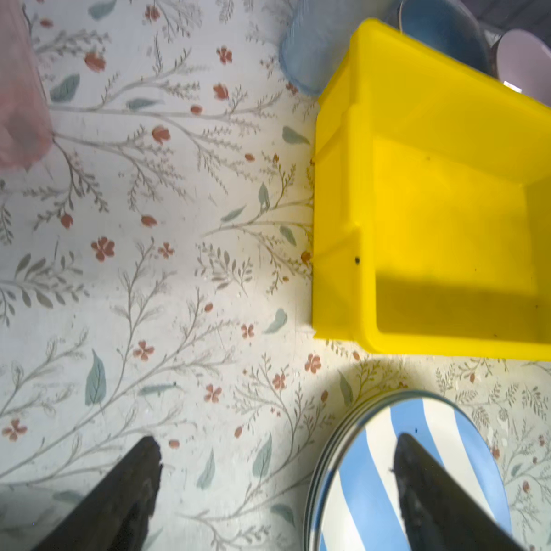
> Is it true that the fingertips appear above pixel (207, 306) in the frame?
no
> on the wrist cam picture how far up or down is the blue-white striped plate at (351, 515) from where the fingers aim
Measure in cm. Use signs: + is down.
16.8
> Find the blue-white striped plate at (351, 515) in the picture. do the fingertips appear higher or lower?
higher
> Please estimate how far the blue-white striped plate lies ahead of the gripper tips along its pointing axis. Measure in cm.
7.1
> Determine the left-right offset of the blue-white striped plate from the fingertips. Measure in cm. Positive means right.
6.0
